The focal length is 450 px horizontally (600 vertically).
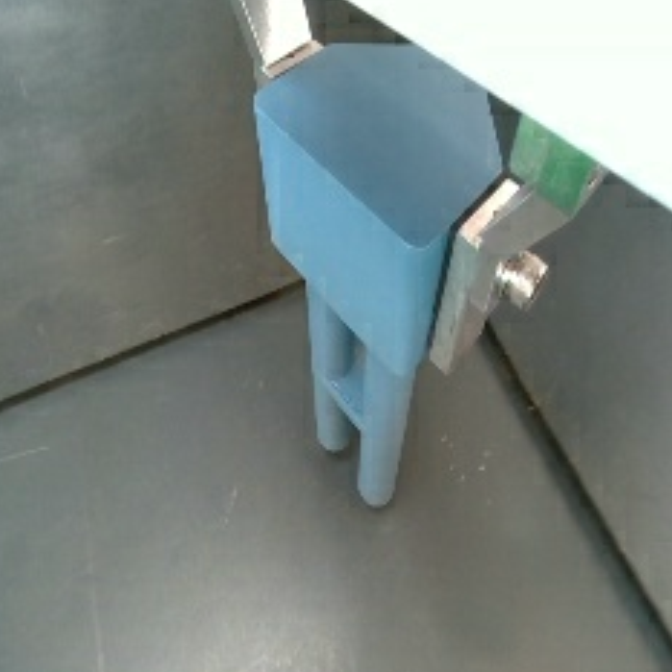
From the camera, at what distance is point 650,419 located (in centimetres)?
22.1

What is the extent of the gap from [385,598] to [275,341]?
0.133 m

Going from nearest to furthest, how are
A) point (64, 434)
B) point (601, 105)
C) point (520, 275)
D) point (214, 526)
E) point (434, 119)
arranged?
point (601, 105), point (520, 275), point (434, 119), point (214, 526), point (64, 434)

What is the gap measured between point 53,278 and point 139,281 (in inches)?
1.83

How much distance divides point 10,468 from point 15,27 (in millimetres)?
179

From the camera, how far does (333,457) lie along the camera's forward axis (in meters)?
0.256

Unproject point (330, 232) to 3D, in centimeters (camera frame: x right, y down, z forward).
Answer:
(-0.2, -2.3, 13.6)

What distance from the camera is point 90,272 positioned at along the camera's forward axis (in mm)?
266

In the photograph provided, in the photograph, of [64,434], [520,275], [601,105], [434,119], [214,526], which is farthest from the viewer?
[64,434]

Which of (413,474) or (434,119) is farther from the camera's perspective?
(413,474)

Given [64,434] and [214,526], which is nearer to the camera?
[214,526]

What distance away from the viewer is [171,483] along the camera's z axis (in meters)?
0.249

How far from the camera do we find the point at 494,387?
0.275 m

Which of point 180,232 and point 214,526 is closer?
point 214,526

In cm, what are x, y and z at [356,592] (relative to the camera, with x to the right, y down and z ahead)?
(1.0, 9.7, 22.4)

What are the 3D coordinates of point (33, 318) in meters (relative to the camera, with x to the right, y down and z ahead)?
(-0.175, -0.007, 0.261)

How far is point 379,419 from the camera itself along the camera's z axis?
191mm

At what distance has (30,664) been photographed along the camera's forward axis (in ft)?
0.688

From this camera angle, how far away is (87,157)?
0.256 m

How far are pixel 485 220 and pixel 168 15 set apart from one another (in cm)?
22.8

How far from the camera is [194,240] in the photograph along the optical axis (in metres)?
0.280

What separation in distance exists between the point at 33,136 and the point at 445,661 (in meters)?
0.296

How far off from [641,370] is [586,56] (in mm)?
209
